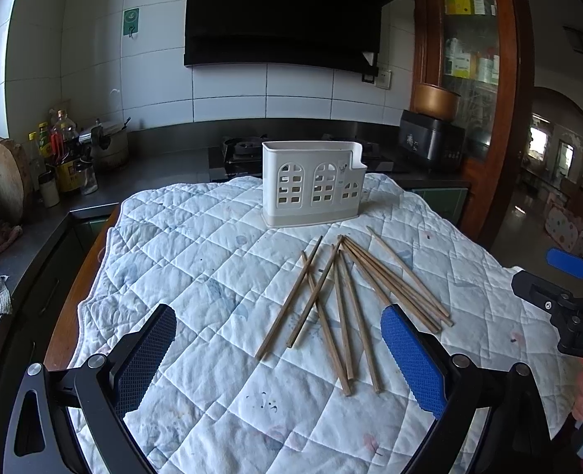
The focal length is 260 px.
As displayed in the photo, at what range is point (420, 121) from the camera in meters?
0.937

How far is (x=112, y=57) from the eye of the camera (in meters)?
0.688

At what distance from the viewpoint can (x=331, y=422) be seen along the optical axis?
0.606 ft

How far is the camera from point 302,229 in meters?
0.464

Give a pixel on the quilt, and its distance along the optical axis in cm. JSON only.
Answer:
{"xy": [201, 282], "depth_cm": 33.3}

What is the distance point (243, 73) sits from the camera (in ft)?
3.096

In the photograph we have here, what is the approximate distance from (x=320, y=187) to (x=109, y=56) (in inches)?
43.37

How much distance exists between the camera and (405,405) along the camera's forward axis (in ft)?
0.639

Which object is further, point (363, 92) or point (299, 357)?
point (363, 92)

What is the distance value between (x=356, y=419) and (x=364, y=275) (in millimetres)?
212

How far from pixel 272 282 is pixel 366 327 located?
0.453 feet

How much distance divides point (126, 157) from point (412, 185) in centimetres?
111.8

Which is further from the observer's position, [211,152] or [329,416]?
[211,152]

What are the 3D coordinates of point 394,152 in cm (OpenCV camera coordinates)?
(52.8, -42.7, 117.9)

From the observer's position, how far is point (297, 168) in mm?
411

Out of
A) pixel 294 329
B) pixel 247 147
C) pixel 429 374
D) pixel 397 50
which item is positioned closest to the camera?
pixel 429 374

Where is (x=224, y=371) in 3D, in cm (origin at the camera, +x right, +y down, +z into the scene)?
(-6.5, 13.4, 22.5)

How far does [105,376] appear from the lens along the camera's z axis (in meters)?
0.055
